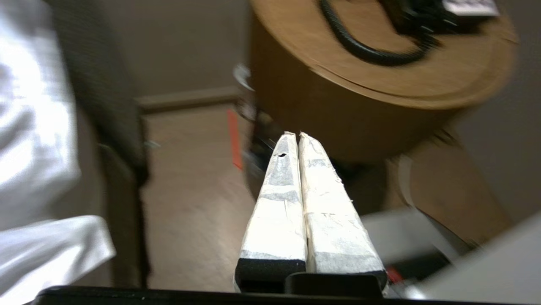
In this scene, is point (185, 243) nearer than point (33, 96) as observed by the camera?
No

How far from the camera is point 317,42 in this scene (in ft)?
1.20

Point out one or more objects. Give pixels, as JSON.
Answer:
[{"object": "cord", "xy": [363, 48]}]

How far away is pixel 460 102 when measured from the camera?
36.1 centimetres

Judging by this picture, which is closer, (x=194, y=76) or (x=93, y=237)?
(x=93, y=237)

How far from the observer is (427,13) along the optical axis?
1.292 ft

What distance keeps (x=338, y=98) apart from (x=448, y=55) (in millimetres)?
204

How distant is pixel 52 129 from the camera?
0.31 meters

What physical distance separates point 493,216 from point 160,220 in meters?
1.15

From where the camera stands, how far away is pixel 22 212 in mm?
263

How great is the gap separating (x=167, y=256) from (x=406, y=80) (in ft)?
2.52

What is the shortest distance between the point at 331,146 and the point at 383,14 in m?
0.22

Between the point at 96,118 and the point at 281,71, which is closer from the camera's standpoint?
the point at 281,71

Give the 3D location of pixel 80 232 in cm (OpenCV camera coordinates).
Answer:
(-19.6, 7.8, 28.3)

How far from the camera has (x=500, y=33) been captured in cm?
43.2

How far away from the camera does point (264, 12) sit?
379 millimetres

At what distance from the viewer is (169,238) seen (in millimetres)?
833

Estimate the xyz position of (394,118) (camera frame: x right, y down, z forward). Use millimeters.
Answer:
(167, -51, 365)
